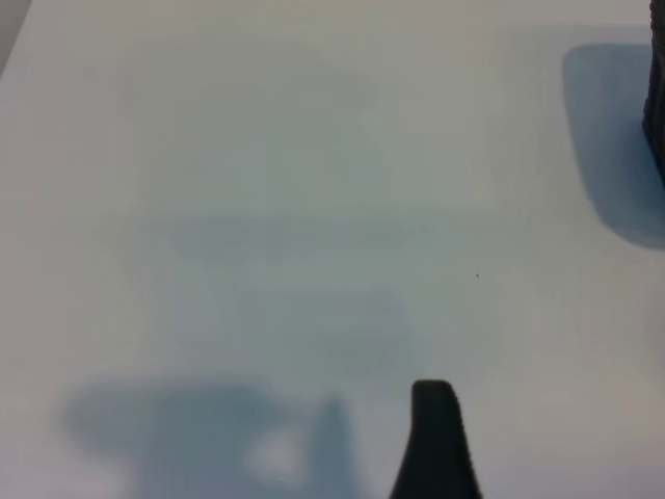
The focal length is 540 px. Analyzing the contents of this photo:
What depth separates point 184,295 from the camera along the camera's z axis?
27.8cm

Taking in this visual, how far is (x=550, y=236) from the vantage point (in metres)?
0.30

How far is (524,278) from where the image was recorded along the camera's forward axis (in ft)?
0.94

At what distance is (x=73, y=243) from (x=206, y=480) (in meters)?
0.14

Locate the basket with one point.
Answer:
(657, 104)

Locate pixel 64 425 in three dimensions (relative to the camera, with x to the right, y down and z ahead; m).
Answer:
(-0.123, 0.085, 0.244)

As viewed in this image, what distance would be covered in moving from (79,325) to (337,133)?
7.12 inches

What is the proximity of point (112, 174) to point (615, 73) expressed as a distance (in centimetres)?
33.6

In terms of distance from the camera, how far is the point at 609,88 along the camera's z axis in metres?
0.36

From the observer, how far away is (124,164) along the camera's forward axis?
1.048ft

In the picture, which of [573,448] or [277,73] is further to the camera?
[277,73]

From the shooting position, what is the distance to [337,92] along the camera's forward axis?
355 millimetres

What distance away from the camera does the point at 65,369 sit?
257 millimetres

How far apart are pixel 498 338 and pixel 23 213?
26.5cm

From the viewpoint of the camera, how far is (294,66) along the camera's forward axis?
366 millimetres

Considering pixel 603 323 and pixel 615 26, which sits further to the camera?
pixel 615 26

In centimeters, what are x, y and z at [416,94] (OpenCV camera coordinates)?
(5.1, -9.4, 35.5)

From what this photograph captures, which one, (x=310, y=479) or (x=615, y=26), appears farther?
(x=615, y=26)
